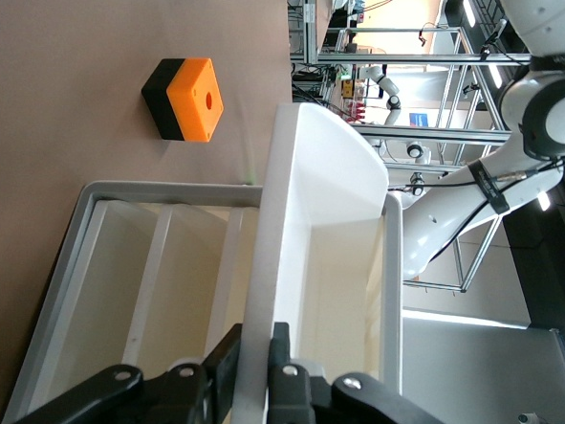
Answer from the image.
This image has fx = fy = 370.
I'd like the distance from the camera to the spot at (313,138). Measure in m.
~0.217 m
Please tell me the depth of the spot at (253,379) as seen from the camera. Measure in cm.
~13.7 cm
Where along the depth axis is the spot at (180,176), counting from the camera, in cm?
~53.8 cm
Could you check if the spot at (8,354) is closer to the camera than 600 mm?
yes
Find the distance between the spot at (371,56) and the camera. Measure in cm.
~182.7 cm
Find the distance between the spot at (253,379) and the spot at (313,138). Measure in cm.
~13.6 cm
